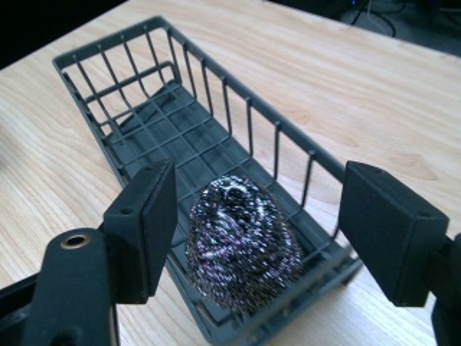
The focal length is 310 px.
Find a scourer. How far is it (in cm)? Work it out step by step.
Location: (241, 238)
Opposite edges: (197, 200), (277, 294)
Size in the image = sqrt((277 - 197)**2 + (294 - 200)**2) = 123 px
Real size ~ 5.6 cm
Distance = focal length * real size / size in the image = 310 * 5.6 / 123 = 14.1 cm
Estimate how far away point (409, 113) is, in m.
0.299
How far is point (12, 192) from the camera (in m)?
0.291
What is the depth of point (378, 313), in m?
0.198
